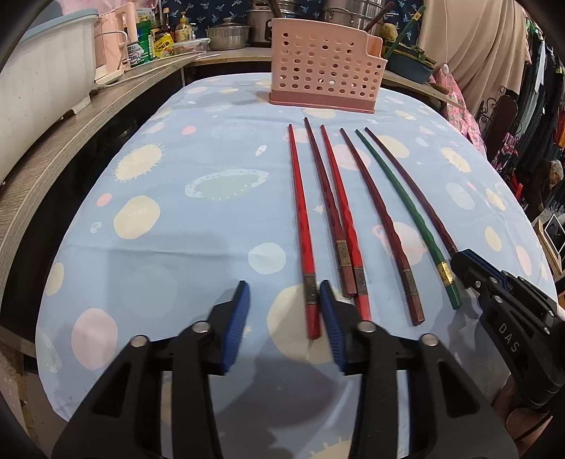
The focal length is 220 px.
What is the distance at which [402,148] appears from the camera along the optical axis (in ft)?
0.814

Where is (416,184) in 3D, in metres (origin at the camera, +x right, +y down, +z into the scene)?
(0.146, -0.048, 0.202)

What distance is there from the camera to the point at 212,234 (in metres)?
0.150

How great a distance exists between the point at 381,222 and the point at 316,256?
6.7cm

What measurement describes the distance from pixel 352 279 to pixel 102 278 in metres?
0.181

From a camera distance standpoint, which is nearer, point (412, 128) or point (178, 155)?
point (178, 155)

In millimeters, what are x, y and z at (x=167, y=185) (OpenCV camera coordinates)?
(-107, -41, 179)

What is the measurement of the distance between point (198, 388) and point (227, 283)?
84 millimetres

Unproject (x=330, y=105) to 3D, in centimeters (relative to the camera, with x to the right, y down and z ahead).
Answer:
(7.7, -20.0, 30.6)

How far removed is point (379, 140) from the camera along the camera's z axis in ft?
0.801

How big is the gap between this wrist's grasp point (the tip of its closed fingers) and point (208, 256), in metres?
0.053

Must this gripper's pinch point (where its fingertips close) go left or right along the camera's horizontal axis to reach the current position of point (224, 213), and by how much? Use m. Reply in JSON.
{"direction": "left", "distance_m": 0.045}

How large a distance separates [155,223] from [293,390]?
15.3cm

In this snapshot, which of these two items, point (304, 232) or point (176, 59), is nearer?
point (304, 232)

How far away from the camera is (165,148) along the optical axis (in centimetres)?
21.8

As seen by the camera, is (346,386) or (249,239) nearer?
(346,386)

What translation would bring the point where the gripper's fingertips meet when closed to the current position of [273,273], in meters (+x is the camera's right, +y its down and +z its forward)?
(-0.006, -0.007, 0.005)

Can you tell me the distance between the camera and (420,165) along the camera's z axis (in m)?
0.228

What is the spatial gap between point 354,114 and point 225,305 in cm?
33.0

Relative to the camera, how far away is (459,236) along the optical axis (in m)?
0.162

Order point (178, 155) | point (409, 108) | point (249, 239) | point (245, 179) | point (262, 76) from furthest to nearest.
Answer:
point (262, 76) → point (409, 108) → point (178, 155) → point (245, 179) → point (249, 239)

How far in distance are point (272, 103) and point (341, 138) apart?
137 mm

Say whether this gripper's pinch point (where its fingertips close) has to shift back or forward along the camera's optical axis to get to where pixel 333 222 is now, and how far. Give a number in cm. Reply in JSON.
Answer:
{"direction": "forward", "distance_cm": 3.0}

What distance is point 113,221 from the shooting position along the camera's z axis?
0.491 ft

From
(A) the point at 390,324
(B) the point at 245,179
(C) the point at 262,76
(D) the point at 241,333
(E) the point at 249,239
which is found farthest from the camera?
(C) the point at 262,76

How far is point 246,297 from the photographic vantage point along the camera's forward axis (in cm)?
11.2

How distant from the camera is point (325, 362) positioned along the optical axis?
10.3 cm
